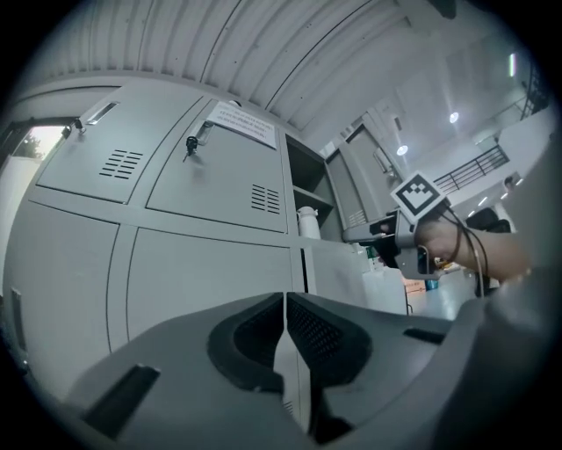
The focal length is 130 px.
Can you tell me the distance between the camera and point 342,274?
0.33 m

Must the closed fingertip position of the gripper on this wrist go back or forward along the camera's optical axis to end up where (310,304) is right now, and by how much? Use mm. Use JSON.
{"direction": "back", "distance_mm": 27}

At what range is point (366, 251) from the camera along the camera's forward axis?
0.57 metres

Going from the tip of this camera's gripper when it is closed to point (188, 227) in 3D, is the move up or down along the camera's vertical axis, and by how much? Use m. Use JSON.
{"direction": "up", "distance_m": 0.053}

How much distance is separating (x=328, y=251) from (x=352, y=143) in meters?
0.46

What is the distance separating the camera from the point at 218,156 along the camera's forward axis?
0.25m

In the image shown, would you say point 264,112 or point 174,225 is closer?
point 174,225

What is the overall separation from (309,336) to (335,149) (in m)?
0.65

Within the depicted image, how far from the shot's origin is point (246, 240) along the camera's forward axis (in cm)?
22.2

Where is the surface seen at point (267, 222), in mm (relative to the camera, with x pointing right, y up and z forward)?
(-30, 8, 261)

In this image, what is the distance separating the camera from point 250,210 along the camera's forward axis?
24.9 cm

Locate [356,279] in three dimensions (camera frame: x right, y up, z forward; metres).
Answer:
(0.237, -0.167, 0.374)

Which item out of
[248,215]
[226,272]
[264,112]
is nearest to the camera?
[226,272]

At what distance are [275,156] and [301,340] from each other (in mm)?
402

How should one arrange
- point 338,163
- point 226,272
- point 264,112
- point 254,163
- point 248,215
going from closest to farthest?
point 226,272
point 248,215
point 254,163
point 338,163
point 264,112

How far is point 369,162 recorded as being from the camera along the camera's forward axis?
1.274 ft

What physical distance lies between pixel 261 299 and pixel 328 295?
236 millimetres

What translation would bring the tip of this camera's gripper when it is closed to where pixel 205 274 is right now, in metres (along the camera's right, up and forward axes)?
(-0.116, -0.014, 0.056)

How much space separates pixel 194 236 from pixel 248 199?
0.12 m

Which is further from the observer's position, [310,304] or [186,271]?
[186,271]

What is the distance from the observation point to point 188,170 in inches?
7.84

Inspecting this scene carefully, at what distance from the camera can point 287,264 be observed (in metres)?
0.25

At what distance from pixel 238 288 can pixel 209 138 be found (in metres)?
0.32

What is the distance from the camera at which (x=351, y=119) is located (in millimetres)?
1021

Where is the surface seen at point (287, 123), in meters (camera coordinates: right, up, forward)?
(0.060, 1.190, 1.303)

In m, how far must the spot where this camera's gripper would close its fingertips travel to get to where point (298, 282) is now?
0.15

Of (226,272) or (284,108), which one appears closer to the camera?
(226,272)
